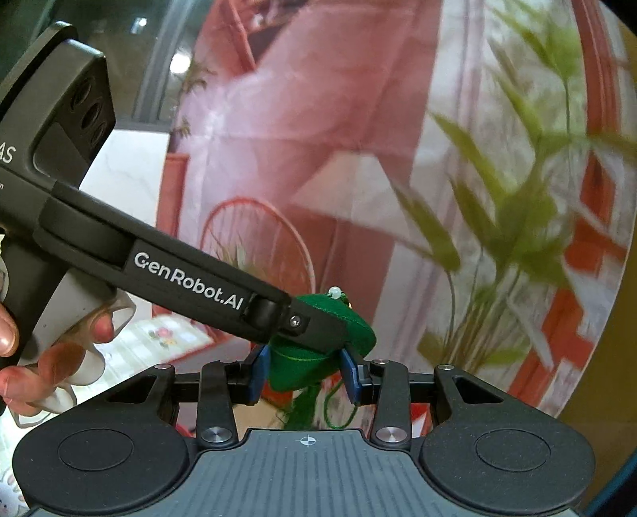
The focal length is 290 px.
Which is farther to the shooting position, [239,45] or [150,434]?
[239,45]

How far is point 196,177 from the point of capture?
2.582 ft

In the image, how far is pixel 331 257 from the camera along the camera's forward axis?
54.1 cm

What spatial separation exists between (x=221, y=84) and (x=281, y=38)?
0.767 feet

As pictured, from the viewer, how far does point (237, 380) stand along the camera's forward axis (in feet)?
0.299

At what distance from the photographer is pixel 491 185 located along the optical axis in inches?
14.67

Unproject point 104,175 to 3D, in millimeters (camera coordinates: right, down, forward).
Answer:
(-777, -398, 918)

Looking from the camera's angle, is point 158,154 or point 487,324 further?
point 158,154

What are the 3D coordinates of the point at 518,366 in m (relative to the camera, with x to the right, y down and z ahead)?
(0.348, 0.145, 0.377)

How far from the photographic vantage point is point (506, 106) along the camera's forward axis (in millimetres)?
328

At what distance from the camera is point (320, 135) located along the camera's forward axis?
0.526 meters

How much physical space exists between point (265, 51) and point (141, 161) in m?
0.676

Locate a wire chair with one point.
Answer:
[255,243]

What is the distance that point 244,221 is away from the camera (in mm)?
663

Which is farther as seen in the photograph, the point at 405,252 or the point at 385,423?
the point at 405,252

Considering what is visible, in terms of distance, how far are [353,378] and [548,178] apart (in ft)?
1.462

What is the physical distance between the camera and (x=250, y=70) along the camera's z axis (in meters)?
0.634

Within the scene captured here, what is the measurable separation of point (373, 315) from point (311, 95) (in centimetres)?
45.4
